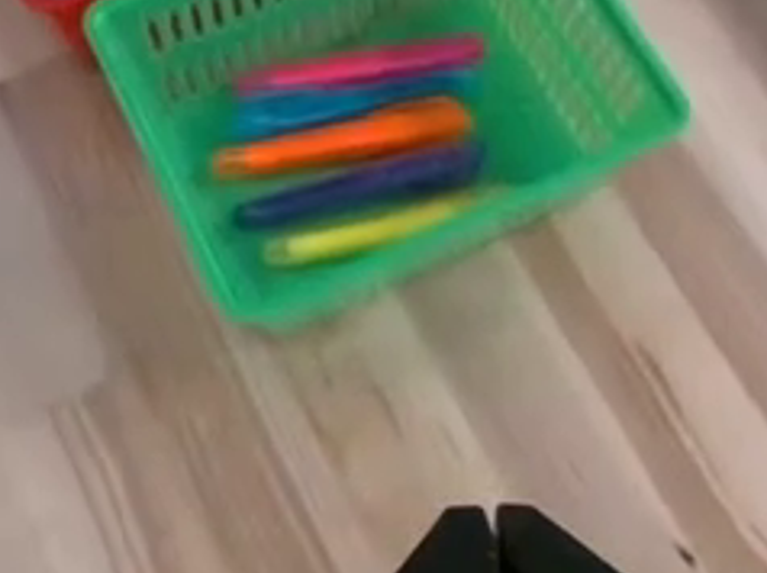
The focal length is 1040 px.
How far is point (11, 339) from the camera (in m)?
0.336
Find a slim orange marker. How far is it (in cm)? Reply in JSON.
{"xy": [420, 123], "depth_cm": 35.4}
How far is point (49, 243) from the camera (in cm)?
34.6
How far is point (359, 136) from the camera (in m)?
0.351
